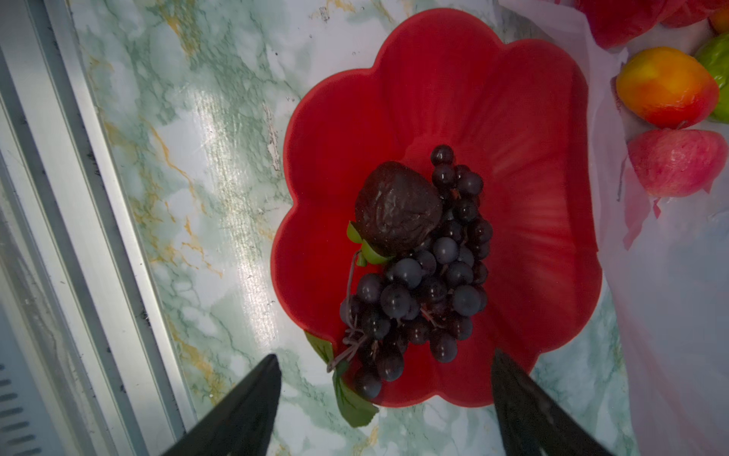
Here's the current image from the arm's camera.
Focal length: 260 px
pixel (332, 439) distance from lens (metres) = 0.231
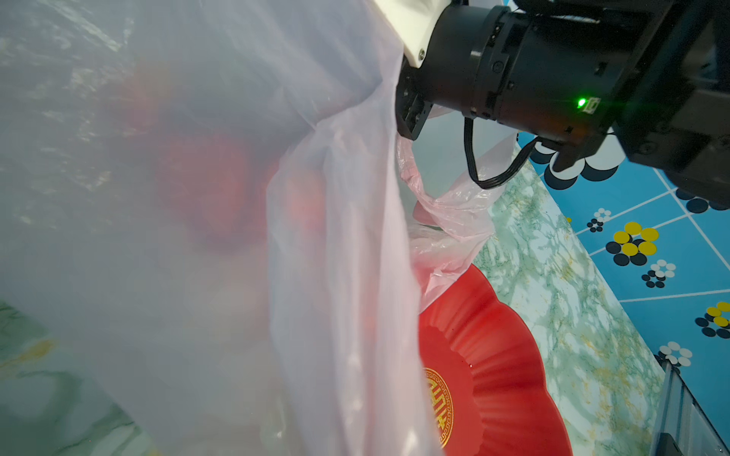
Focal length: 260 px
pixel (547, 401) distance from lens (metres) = 0.255
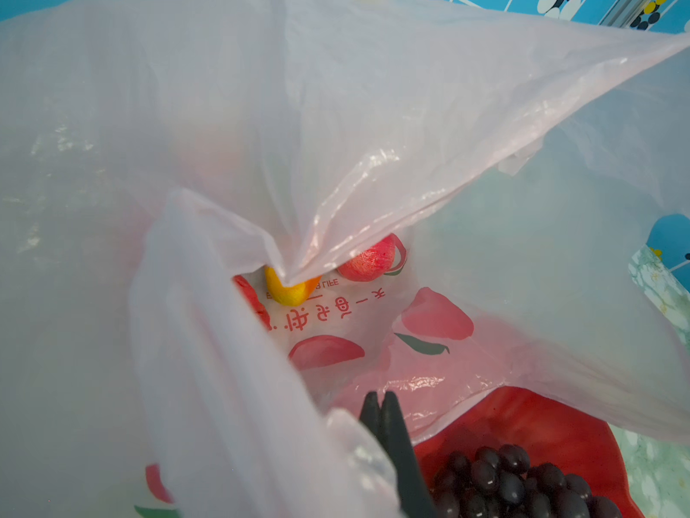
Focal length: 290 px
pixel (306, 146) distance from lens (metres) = 0.080
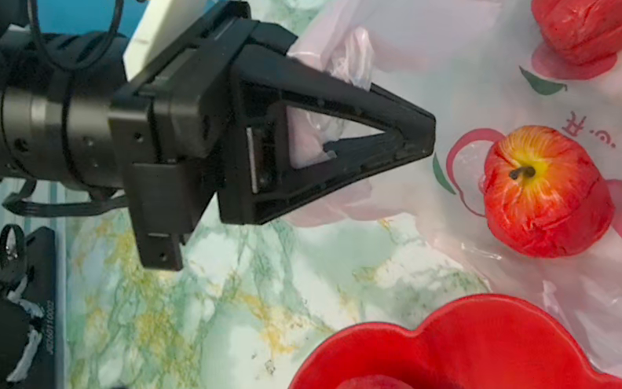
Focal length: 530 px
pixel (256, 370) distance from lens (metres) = 0.373
